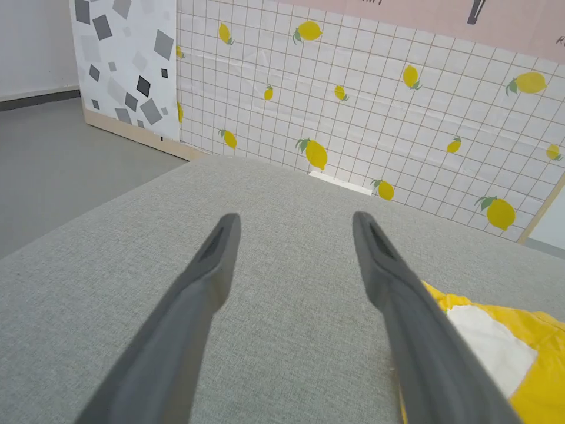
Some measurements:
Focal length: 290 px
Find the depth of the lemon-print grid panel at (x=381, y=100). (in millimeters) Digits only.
814

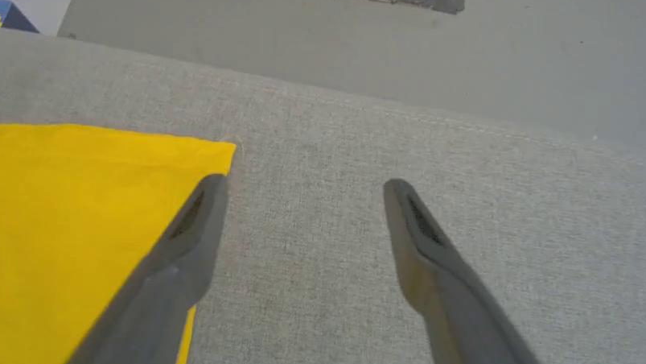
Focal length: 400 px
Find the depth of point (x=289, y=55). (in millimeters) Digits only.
633

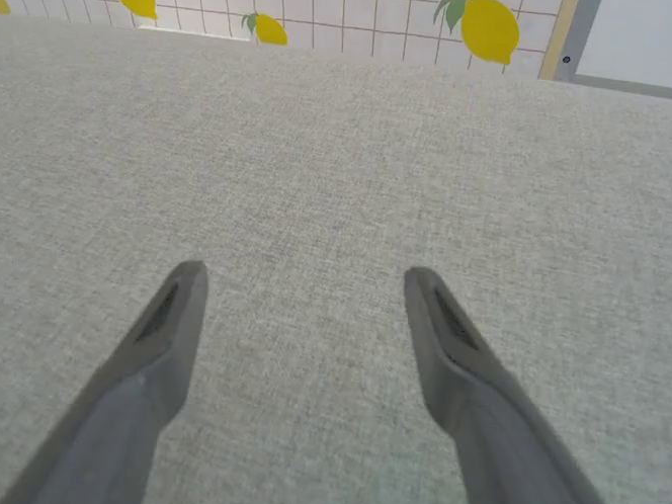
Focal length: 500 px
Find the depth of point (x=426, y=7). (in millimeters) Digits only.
709

